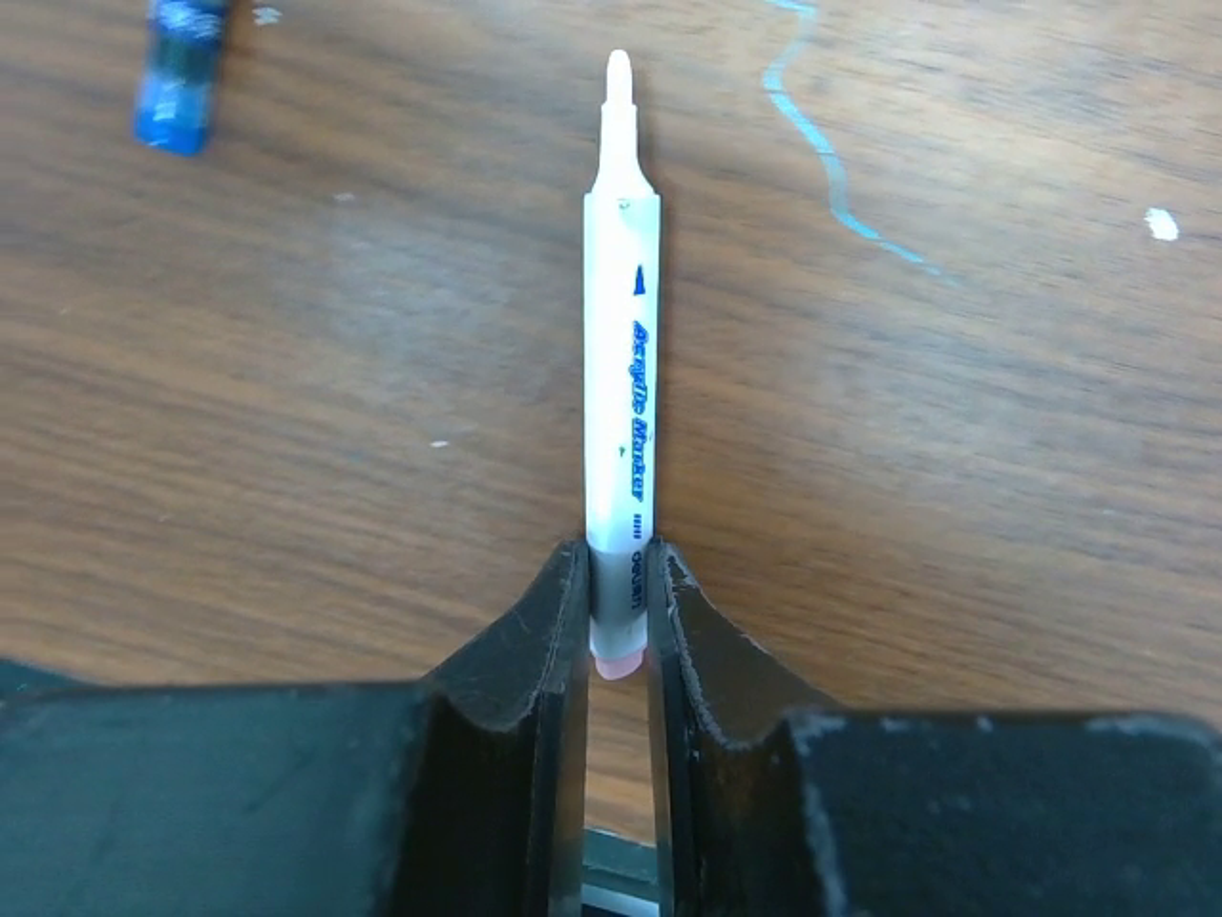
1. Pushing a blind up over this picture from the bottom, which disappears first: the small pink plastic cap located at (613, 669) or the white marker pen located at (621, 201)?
The small pink plastic cap
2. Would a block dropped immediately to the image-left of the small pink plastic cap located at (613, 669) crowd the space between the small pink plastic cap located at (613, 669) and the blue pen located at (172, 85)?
Yes
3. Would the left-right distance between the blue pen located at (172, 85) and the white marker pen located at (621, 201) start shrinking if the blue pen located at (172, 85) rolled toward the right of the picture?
Yes
